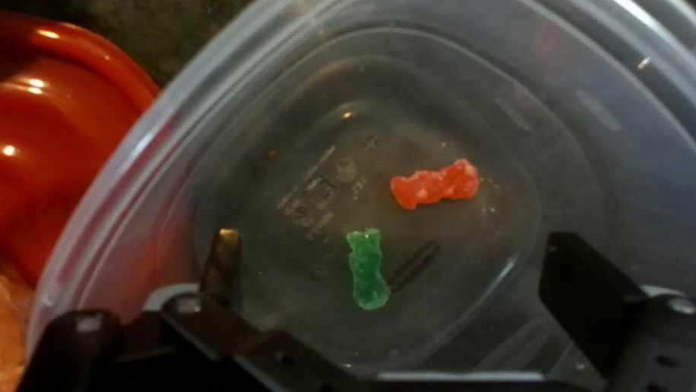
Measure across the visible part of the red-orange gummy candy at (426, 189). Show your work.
Actual size: about 3.0 cm
Endpoints: (394, 198), (478, 175)
Size in pixels = sqrt((478 - 394)^2 + (198 - 175)^2) = 87 px
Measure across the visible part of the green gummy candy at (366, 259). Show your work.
Actual size: about 3.0 cm
Endpoints: (362, 231), (373, 309)
Size in pixels = sqrt((373 - 362)^2 + (309 - 231)^2) = 79 px
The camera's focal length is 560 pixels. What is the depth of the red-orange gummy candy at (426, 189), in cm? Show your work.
Depth = focal length * actual size / size in pixels = 560 * 3.0 / 87 = 19.3 cm
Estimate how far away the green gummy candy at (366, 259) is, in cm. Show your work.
Depth = focal length * actual size / size in pixels = 560 * 3.0 / 79 = 21.3 cm
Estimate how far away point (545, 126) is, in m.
0.178
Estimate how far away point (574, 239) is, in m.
0.147
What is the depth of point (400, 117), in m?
0.191
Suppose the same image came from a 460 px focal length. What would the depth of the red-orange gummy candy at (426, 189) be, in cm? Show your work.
Depth = focal length * actual size / size in pixels = 460 * 3.0 / 87 = 15.9 cm
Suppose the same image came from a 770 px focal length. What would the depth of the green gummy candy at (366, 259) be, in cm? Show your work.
Depth = focal length * actual size / size in pixels = 770 * 3.0 / 79 = 29.2 cm
